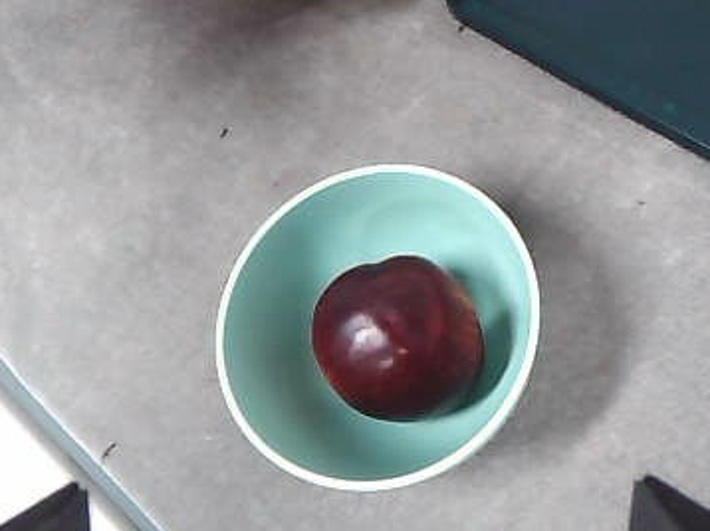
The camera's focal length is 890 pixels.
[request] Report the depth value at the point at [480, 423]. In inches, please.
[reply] That's 12.5 inches.
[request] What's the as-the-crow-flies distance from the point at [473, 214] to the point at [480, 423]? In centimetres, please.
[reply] Approximately 7.6 centimetres.
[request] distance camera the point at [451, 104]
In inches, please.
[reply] 15.5 inches, roughly.
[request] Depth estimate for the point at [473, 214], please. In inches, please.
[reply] 12.9 inches or so.
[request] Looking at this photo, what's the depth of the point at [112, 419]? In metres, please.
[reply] I'd estimate 0.396 metres.
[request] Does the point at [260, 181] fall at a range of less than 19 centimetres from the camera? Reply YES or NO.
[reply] NO
